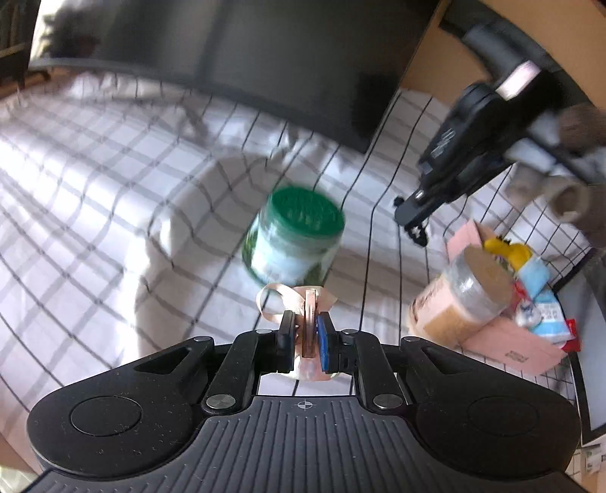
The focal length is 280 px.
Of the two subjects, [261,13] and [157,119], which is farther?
[157,119]

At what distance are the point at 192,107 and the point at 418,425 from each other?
463 mm

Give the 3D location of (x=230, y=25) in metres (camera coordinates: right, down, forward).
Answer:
(-0.092, -0.285, 0.259)

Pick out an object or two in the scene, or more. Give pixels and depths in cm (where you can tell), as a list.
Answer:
- pink box (508, 341): 26.1 cm
- tan-lidded jar (459, 299): 22.4 cm
- dark panel (264, 57): 28.1 cm
- pink ribbon bow (299, 303)
- white grid-checked cloth (113, 189): 22.6 cm

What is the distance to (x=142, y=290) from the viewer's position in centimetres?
19.6

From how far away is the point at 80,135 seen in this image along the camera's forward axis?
243 mm

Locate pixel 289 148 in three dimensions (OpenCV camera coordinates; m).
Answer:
(-0.020, -0.148, 0.380)

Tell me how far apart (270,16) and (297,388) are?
390mm

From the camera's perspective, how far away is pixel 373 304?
0.29 meters

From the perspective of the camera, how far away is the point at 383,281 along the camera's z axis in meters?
0.32

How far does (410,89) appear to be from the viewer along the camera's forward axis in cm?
37.2

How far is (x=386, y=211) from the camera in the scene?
16.19 inches

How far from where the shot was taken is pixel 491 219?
42.1 centimetres

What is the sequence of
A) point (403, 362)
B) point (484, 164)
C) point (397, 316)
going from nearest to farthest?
1. point (403, 362)
2. point (484, 164)
3. point (397, 316)

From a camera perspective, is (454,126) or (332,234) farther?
(332,234)

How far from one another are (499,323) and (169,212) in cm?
35.4

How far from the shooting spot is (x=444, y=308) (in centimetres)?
23.9

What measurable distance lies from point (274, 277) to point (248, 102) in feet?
0.77
